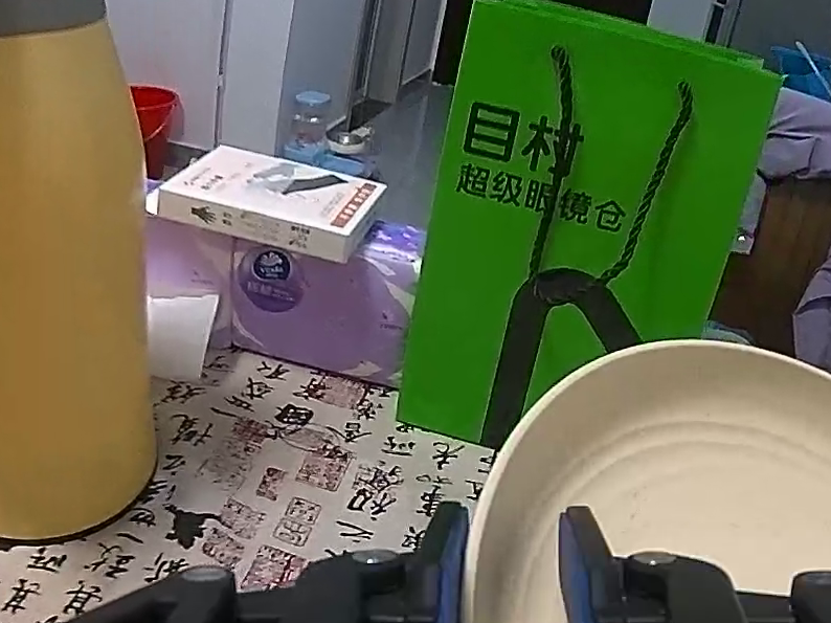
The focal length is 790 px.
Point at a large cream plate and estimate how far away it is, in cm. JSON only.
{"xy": [754, 514], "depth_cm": 20.2}
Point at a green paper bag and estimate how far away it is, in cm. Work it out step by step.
Position in the image: (583, 218)
Opposite edges: (432, 204), (721, 273)
Size in pixels = √((721 − 432)² + (273 − 204)²) = 297 px
Physical size ≈ 16.8 cm
Depth = focal length × physical size / size in pixels = 790 × 16.8 / 297 = 44.7 cm
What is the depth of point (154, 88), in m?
2.568
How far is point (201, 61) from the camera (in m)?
2.514
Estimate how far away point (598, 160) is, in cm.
41.3
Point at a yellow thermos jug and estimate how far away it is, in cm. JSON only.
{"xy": [8, 263], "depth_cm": 27.0}
